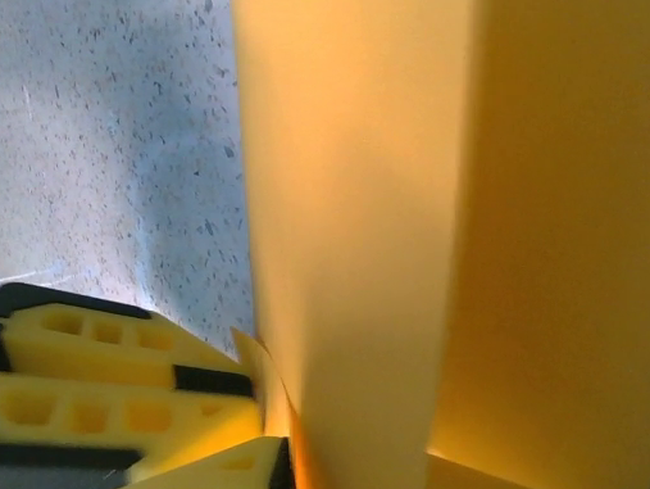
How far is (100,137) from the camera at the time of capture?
199mm

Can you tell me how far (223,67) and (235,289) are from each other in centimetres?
5.9

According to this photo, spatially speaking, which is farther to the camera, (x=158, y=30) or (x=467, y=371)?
(x=158, y=30)

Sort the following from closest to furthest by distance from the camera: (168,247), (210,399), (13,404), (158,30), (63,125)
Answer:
1. (13,404)
2. (210,399)
3. (158,30)
4. (168,247)
5. (63,125)

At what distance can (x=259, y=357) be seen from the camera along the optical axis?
0.426 ft

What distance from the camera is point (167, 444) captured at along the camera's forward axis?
10.2 centimetres

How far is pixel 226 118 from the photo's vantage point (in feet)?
0.422

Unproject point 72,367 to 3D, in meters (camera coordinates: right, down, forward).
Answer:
(-0.059, 0.029, 0.114)

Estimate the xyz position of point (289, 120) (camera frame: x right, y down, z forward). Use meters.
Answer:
(-0.007, -0.024, 0.100)

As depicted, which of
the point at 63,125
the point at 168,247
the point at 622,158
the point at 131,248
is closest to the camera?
the point at 622,158

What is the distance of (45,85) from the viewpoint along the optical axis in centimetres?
24.0

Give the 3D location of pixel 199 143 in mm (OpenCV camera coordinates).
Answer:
(-35, -28, 141)

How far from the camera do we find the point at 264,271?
12.3 centimetres

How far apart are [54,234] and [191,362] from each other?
0.214 m

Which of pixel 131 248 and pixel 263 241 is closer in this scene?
pixel 263 241

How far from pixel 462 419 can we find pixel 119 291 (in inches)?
7.21

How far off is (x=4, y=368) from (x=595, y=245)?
120 mm

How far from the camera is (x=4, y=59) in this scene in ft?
0.957

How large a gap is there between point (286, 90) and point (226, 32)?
0.108ft

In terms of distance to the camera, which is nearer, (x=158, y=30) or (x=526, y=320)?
(x=526, y=320)

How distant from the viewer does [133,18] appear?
0.156m

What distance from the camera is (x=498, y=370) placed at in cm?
7.7
